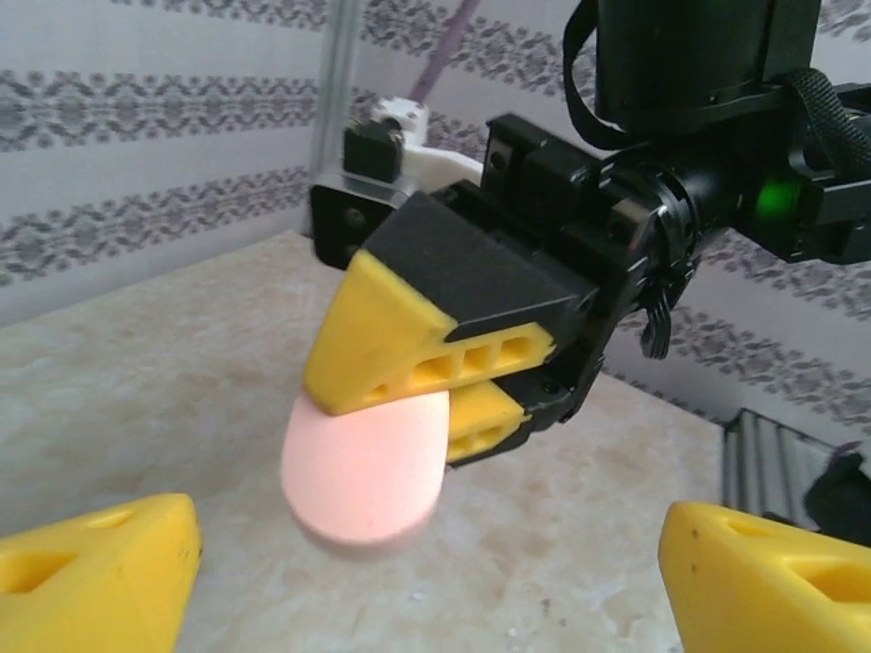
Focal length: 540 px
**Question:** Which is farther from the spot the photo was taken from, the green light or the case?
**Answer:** the green light

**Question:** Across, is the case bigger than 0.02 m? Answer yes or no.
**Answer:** yes

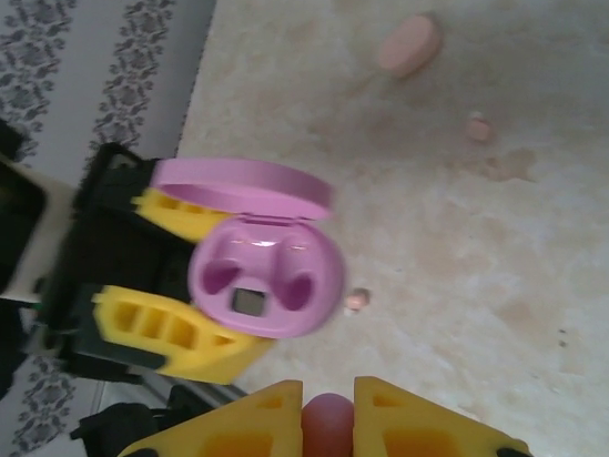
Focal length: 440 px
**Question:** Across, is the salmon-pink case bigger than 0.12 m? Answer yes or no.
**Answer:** no

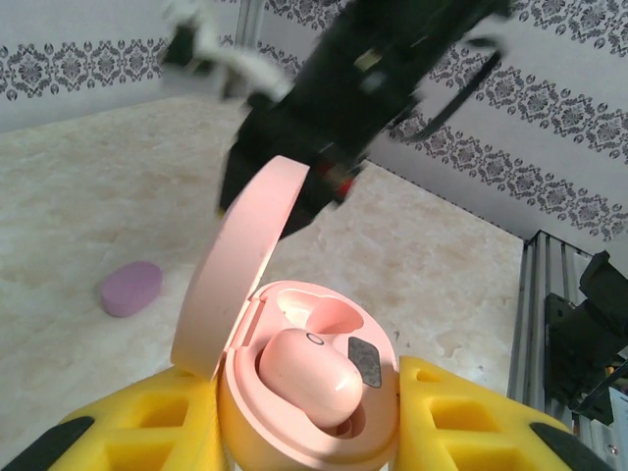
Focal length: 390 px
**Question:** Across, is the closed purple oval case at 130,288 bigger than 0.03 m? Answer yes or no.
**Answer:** yes

